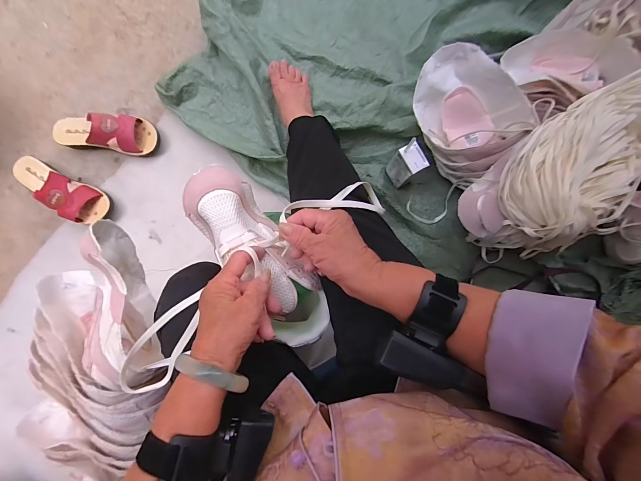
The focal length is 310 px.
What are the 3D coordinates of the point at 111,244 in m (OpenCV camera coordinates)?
(-0.295, 0.006, 0.432)

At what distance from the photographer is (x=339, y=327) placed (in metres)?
0.380

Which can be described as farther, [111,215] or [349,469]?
[111,215]

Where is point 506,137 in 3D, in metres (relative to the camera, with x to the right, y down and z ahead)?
(0.351, -0.195, 0.577)

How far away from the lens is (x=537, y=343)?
223 millimetres

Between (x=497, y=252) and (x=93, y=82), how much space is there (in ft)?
3.355

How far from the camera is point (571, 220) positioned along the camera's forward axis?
0.474 meters

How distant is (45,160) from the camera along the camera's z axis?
2.321 feet

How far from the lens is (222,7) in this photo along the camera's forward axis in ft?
2.154

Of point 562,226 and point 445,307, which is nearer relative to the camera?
point 445,307

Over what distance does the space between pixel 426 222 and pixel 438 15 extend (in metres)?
0.459

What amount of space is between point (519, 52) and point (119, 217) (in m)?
0.901

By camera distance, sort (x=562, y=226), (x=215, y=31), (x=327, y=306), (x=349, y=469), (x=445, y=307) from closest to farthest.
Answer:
(x=349, y=469) < (x=445, y=307) < (x=327, y=306) < (x=562, y=226) < (x=215, y=31)

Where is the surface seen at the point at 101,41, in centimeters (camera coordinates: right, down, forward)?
(-52.0, -47.0, 72.5)

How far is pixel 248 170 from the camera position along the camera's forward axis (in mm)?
699

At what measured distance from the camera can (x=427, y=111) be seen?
24.14 inches

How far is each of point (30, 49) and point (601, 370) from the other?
45.06 inches

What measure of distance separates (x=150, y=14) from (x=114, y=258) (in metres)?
0.646

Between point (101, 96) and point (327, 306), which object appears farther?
point (101, 96)

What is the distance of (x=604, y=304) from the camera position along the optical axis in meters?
0.699

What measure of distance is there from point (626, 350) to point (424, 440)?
5.87 inches

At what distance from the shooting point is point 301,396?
31.3cm

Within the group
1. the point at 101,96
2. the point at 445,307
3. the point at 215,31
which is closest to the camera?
the point at 445,307
